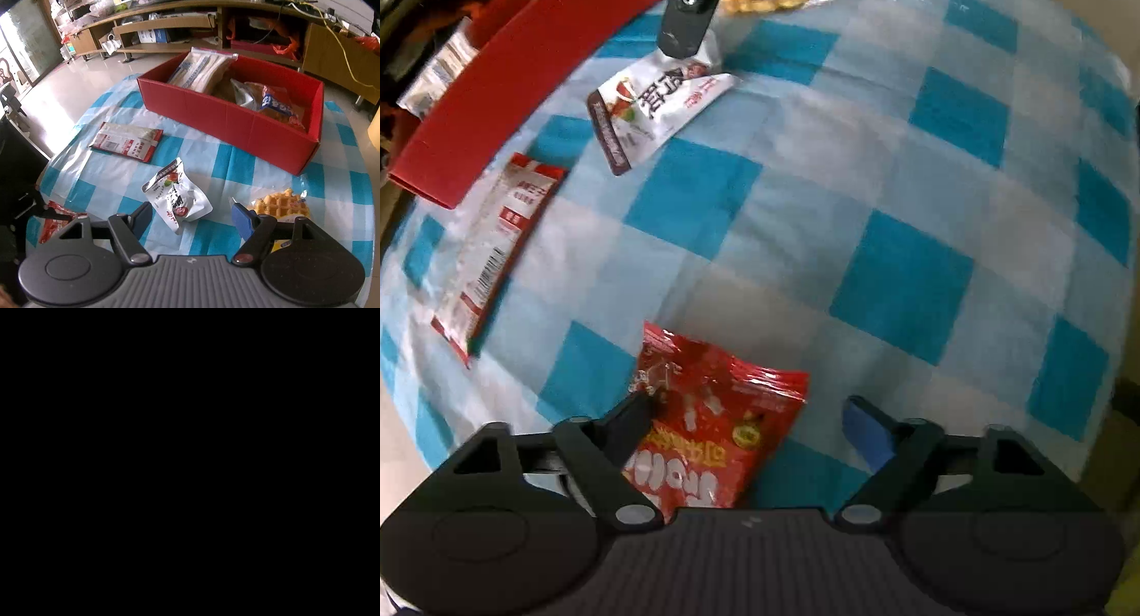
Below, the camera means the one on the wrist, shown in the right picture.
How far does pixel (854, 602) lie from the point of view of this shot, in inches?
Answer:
roughly 1.5 in
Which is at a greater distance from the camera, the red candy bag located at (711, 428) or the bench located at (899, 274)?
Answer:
the bench
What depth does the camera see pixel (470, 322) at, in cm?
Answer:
roughly 17.9 cm
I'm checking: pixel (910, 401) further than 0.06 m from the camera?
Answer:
yep
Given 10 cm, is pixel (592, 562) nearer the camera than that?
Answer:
yep
